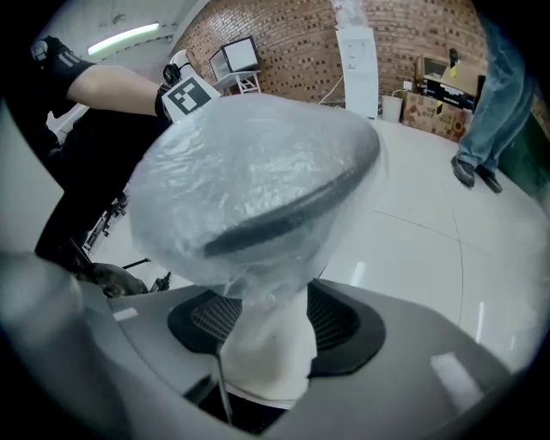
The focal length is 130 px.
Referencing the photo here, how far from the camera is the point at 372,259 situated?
0.245 m

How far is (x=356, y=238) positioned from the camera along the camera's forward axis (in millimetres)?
288

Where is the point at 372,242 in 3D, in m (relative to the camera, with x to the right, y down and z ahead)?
(0.237, 0.067, 0.268)

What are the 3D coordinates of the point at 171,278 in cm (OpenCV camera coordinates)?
(-35.3, 21.4, 34.5)

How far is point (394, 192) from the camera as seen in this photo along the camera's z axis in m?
0.339

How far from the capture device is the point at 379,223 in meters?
0.292

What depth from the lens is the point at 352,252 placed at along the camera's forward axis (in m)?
0.270

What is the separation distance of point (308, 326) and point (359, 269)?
161mm

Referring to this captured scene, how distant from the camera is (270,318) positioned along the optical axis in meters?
0.231

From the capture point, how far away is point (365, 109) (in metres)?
0.841

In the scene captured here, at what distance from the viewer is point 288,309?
0.236 meters

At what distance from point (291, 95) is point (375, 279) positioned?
2.121 meters

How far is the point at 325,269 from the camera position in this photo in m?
0.268

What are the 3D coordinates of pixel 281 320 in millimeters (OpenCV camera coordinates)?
(13, 217, 224)
